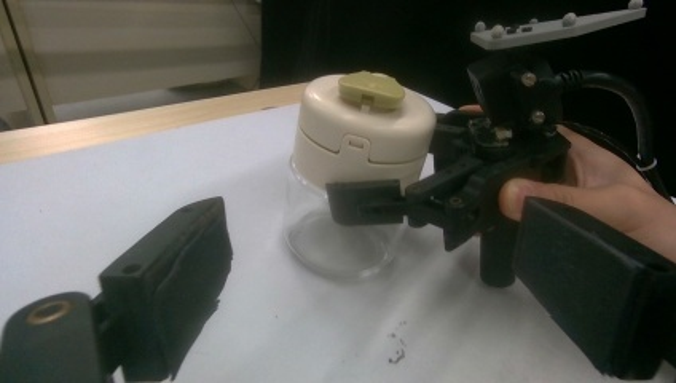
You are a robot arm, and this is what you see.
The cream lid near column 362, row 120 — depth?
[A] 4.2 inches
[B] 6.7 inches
B
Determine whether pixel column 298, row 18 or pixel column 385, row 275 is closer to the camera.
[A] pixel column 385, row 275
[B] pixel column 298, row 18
A
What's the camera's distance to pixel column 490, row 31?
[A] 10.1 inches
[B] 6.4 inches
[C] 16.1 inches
B
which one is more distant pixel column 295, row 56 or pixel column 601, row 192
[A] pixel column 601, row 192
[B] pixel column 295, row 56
B
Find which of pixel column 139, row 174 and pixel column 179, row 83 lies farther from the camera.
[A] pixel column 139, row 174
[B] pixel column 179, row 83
B
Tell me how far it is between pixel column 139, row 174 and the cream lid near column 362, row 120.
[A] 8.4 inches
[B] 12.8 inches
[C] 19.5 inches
A
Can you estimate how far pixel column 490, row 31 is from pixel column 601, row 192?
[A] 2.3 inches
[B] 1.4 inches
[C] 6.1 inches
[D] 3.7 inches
D
